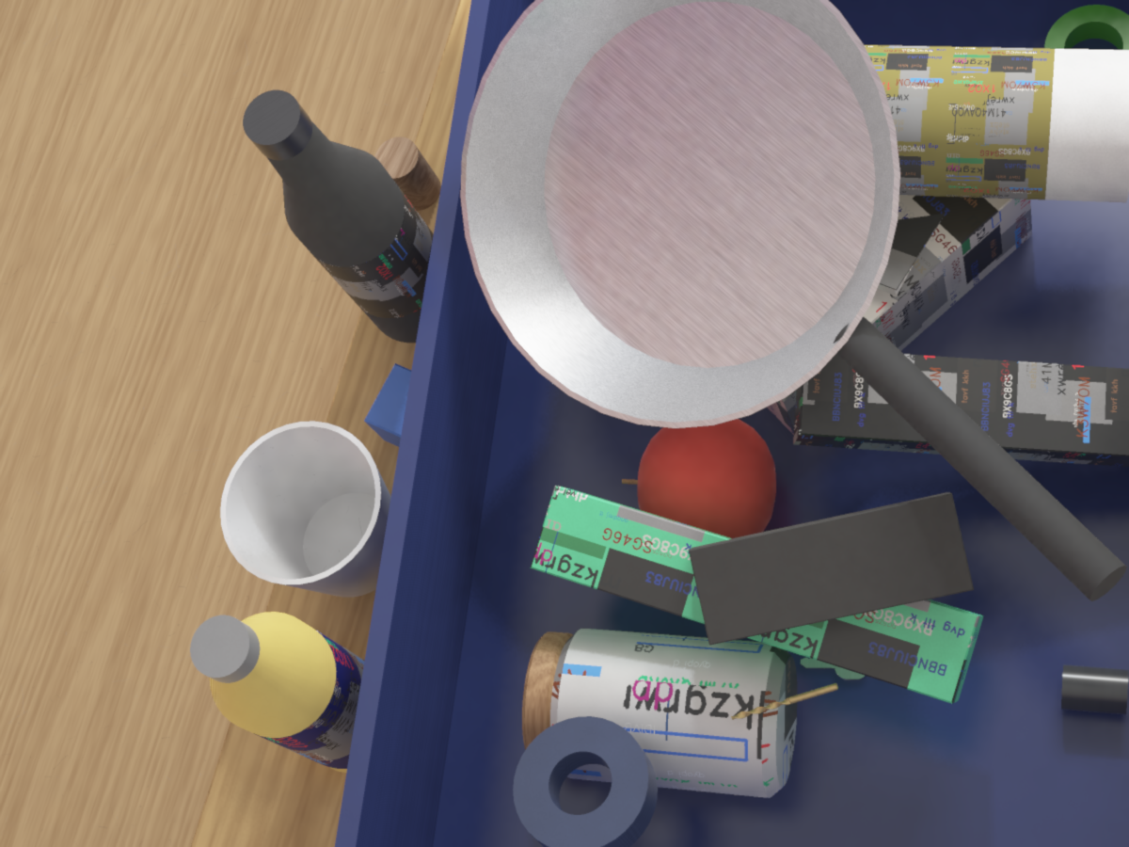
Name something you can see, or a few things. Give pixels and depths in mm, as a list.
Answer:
- bottle (346, 214): 1019 mm

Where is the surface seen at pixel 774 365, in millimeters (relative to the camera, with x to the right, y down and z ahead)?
(105, -29, 979)

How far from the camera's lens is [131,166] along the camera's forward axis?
2358mm

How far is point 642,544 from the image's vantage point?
97.9 centimetres

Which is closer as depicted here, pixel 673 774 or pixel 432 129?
pixel 673 774

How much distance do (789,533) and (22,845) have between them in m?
1.420

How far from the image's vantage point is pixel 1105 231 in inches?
42.45

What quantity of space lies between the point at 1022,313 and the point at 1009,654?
190 millimetres

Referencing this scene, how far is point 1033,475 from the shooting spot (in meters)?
1.044

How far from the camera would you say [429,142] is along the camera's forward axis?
3.952 feet

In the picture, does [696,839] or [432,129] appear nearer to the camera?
[696,839]

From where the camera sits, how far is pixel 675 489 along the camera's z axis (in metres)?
1.010

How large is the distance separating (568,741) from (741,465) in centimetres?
16.8

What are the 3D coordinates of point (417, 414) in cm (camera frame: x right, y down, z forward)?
(-7.6, -0.5, 101.3)

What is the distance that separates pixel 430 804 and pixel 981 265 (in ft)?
1.369

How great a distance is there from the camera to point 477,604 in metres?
1.097

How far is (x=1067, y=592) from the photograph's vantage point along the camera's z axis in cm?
102.0

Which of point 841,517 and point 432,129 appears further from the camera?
point 432,129
